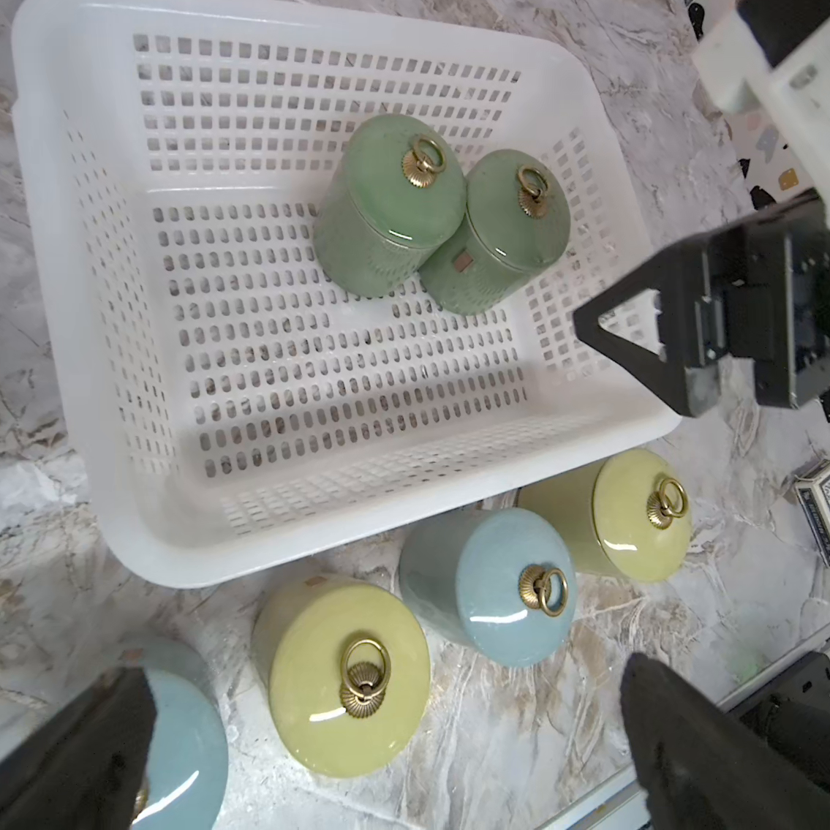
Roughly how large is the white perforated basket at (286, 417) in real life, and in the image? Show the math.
Physical size ≈ 26.4 cm
Edges: (299, 4), (391, 527)
Size in pixels = √((391 − 299)² + (527 − 4)²) = 531 px
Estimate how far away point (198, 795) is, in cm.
19.7
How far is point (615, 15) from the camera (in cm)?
54.7
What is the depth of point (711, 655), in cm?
42.4
